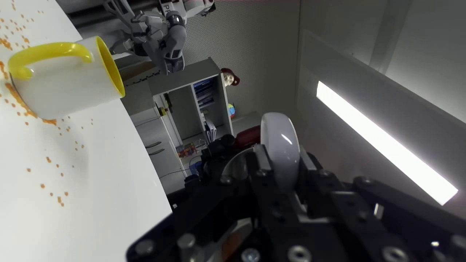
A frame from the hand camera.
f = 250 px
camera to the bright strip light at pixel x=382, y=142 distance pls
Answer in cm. I'd estimate 190.3 cm.
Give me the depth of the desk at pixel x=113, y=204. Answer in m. Depth: 0.410 m.
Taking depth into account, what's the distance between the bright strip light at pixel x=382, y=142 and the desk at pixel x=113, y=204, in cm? 202.0 cm or so.
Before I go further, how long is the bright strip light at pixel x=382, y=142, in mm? Maybe 1424 mm.
